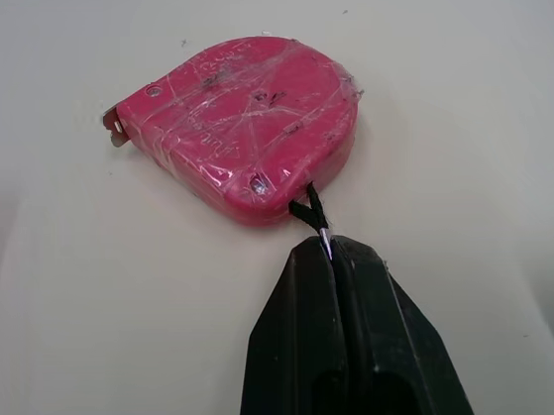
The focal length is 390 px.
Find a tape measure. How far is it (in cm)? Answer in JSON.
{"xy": [238, 132], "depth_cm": 10.8}
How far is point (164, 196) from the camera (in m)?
0.125
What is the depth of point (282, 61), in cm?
12.3
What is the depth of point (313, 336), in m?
0.062
